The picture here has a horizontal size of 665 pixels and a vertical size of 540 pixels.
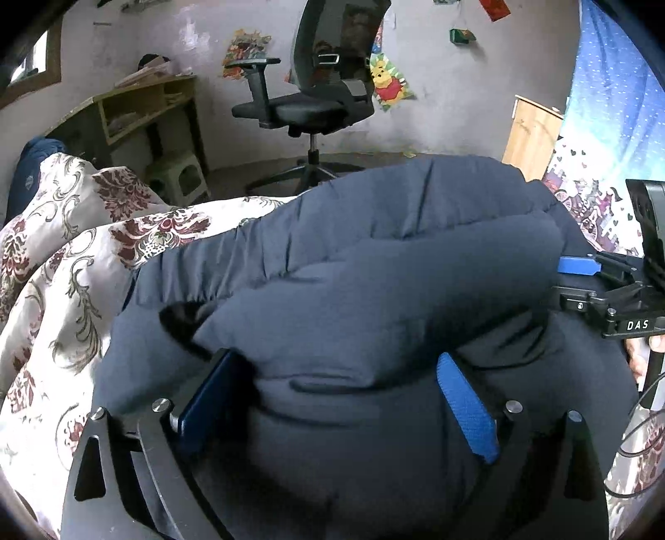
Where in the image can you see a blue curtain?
(615, 104)

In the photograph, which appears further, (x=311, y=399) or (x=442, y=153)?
(x=442, y=153)

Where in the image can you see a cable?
(636,436)

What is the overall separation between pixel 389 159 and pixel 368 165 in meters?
0.217

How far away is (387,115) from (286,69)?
30.49 inches

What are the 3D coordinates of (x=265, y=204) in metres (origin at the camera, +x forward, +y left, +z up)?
(0.353, 0.100, 0.112)

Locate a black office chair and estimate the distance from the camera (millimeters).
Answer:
(316,100), 711 millimeters

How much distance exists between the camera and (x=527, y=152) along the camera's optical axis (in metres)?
0.942

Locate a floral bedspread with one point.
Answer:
(75, 266)

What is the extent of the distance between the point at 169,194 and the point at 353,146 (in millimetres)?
1274

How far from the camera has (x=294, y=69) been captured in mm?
571

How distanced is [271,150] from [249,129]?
0.225m

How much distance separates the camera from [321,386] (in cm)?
10.5

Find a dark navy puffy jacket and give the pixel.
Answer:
(374, 291)

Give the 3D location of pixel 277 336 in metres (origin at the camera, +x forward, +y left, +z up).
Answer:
(0.112, 0.026, -0.025)

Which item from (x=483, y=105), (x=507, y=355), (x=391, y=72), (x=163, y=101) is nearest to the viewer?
(x=507, y=355)

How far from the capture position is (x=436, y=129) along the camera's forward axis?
5.430 feet

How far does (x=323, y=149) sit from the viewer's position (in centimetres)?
163.4

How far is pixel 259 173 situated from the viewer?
1443mm

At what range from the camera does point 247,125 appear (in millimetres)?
1365

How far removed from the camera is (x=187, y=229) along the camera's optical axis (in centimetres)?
30.6

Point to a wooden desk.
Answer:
(137, 108)

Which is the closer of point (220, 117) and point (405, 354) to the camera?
point (405, 354)
